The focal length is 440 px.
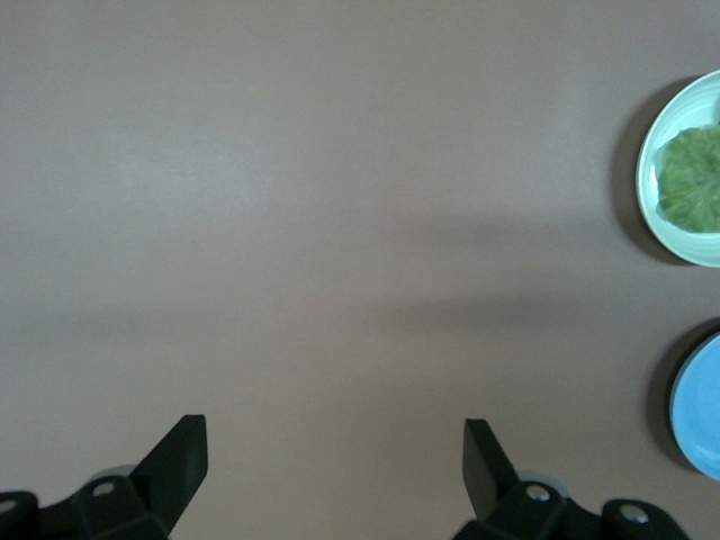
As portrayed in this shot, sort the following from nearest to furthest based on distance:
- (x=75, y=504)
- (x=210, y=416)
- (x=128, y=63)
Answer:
(x=75, y=504), (x=128, y=63), (x=210, y=416)

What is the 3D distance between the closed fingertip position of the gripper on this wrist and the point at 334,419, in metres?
0.34

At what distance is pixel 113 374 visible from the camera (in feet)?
1.56

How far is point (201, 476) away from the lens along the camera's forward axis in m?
0.15

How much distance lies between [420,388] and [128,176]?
15.08 inches

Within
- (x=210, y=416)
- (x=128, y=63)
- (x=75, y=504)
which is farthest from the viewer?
(x=210, y=416)

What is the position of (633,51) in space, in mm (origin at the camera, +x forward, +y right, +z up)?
(439, 275, 228)

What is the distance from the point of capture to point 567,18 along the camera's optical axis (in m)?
0.43

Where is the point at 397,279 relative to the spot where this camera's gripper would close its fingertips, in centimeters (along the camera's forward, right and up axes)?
(30.4, 4.7, 5.7)

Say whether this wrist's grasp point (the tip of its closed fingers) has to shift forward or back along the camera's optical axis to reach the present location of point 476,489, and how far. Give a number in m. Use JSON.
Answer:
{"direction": "back", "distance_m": 0.031}

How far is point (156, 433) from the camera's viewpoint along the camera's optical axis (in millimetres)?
488

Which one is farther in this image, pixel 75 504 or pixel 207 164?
pixel 207 164

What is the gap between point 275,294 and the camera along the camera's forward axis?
18.40 inches

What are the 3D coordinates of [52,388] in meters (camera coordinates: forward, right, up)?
(0.476, -0.343, -0.125)

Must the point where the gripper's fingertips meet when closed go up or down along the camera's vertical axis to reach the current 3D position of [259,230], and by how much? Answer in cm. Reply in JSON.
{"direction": "up", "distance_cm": 10.9}

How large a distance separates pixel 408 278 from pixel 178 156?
269 millimetres

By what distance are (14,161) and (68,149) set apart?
0.184 ft

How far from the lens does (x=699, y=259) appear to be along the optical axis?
0.46 meters

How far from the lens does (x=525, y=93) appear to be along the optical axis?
44.3 cm

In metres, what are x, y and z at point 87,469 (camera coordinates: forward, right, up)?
(0.492, -0.315, -0.222)

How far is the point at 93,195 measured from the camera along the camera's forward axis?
0.45 m

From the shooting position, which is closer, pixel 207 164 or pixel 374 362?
pixel 207 164

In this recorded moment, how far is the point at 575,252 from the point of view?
0.47 metres

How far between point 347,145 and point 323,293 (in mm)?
156

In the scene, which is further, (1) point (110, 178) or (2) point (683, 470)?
(2) point (683, 470)

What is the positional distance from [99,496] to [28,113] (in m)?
0.48

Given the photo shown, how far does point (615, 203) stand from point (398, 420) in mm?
335
